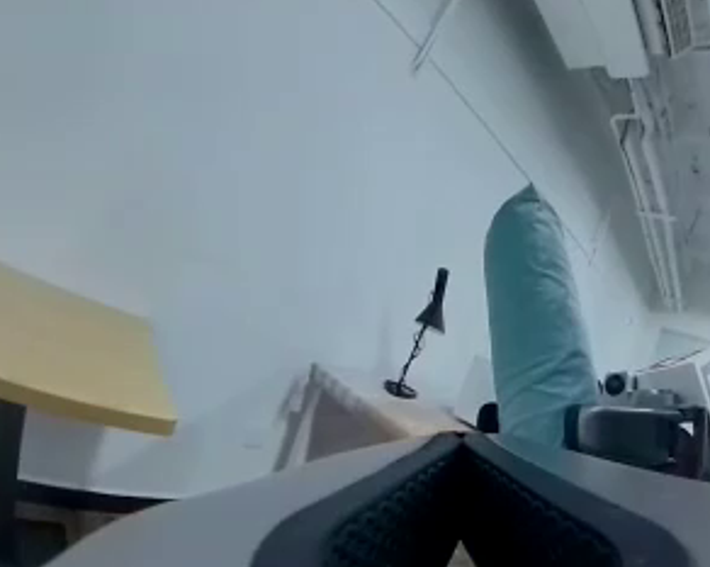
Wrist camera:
Quick check: how far is the surface at x=429, y=290 from the umbrella @ x=538, y=317? A rough figure will do. Tell me briefly. Close to 162 centimeters.
I want to know how far the umbrella @ x=538, y=317 is from the camera. A rough figure will do. Tell me briefly. Depth: 20 centimeters.
camera to the surface at x=429, y=290 distance pls
A rough figure will do. Answer in a sentence. It's 180 centimeters away.
Please tell me the depth of the surface at x=626, y=220 as seen from the camera. A rough figure will do. Answer in a sentence. The surface at x=626, y=220 sits about 337 centimeters away.
whats closer to the camera the surface at x=497, y=125 or the surface at x=353, y=439
Answer in a sentence. It looks like the surface at x=353, y=439 is nearer.
Say how far the surface at x=497, y=125 is from the surface at x=628, y=100. A rough figure will do. Answer in a sentence. They're about 157 centimeters apart.
Along the viewing direction, how far away is the surface at x=183, y=81? A rough figure will do. Answer in a sentence. It's 103 centimeters away.
How far is the surface at x=353, y=439 from the surface at x=626, y=220? A rough figure will do. Tell me briefly. roughly 391 centimeters
